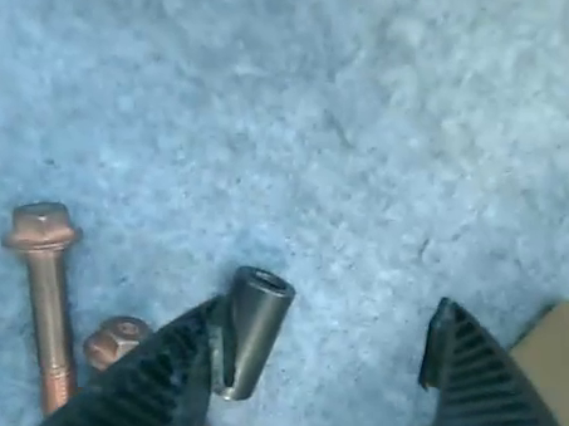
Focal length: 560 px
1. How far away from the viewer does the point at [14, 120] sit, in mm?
Estimated at 154 mm.
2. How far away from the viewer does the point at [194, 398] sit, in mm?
Estimated at 104 mm.
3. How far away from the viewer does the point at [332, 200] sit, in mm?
Estimated at 167 mm.
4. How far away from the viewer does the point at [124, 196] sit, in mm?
Estimated at 160 mm.
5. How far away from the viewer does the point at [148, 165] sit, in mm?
Estimated at 160 mm.
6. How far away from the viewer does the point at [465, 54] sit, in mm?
Estimated at 163 mm.
